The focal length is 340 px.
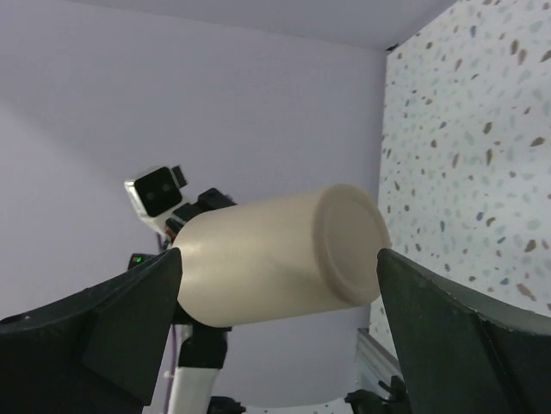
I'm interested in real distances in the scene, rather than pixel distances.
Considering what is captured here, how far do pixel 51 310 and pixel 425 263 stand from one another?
66.2cm

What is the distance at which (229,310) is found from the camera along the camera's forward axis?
0.20m

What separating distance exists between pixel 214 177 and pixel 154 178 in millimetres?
486

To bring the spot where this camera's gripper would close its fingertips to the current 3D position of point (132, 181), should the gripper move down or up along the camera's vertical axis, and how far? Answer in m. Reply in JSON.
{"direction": "up", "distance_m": 0.047}

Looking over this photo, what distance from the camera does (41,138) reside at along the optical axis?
73.0 centimetres

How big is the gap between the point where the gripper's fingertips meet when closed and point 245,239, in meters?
0.04

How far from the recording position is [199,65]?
30.78 inches

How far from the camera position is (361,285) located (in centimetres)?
16.1

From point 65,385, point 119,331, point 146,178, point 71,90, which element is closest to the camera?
point 65,385

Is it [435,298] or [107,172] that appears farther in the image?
[107,172]

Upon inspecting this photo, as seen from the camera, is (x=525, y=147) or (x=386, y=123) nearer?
(x=525, y=147)

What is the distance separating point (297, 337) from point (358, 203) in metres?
0.78

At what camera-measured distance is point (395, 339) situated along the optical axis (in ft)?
0.40

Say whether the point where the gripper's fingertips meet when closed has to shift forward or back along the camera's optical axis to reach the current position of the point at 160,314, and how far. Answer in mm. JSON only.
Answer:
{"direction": "back", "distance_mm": 26}

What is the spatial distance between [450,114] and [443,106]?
2.8 cm

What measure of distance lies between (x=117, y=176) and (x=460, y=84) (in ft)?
2.36

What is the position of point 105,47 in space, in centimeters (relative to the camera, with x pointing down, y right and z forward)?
(-36.3, -39.1, 74.0)

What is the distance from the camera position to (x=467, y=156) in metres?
0.55

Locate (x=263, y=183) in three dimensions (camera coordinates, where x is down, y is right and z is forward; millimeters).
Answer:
(-71, -45, 832)

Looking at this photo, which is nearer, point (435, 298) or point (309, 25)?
point (435, 298)

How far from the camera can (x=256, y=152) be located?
0.82m

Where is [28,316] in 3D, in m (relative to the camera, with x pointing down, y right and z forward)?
(0.024, -0.058, 0.076)

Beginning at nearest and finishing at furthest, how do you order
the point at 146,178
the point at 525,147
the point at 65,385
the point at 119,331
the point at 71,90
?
the point at 65,385, the point at 119,331, the point at 146,178, the point at 525,147, the point at 71,90

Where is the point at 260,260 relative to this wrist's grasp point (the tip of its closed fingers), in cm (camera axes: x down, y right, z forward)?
(0.7, -1.0, 2.3)

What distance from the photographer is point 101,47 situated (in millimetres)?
738

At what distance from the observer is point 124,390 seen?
0.10 m

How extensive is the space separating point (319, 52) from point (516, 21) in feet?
1.49
